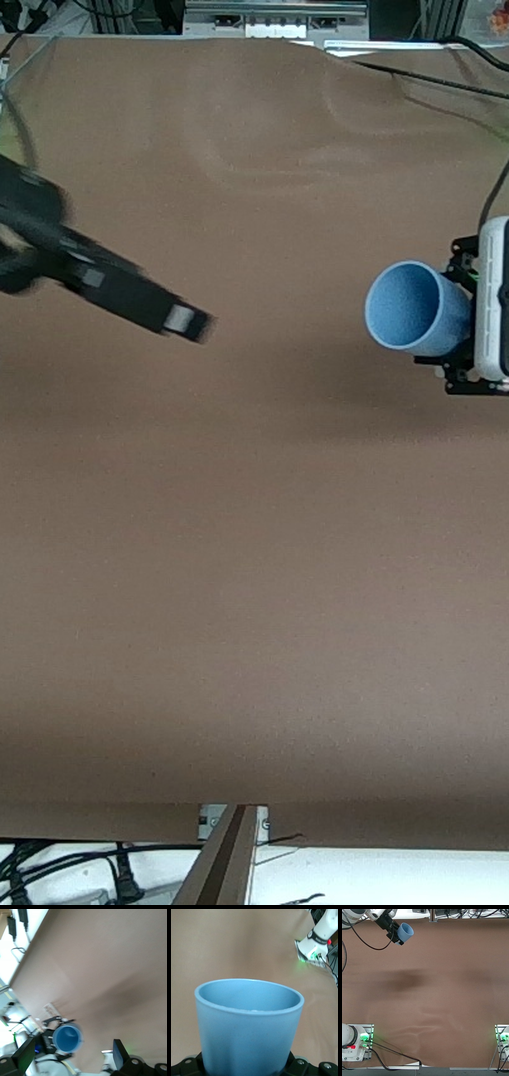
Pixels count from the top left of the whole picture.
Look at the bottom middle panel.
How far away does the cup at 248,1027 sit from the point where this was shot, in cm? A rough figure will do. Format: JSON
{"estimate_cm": 7}
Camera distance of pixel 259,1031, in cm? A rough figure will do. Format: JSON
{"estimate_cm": 7}
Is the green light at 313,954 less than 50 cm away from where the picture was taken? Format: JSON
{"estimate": false}
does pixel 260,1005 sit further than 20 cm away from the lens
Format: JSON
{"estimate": false}
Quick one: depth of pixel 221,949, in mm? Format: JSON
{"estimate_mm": 663}
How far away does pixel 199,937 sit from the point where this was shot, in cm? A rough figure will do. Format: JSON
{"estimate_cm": 65}
